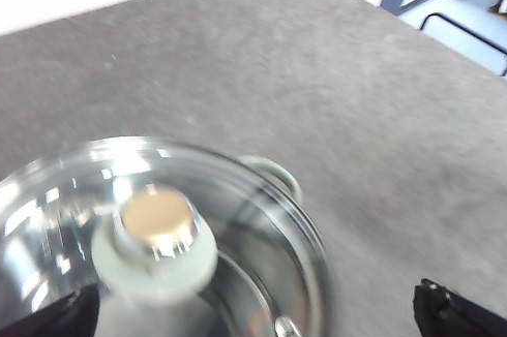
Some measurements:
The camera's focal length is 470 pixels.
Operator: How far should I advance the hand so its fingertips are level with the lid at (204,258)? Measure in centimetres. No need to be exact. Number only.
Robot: 13
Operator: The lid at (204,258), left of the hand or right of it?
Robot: left
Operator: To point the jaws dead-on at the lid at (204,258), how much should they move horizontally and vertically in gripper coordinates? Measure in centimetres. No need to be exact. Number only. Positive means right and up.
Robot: -3, -6
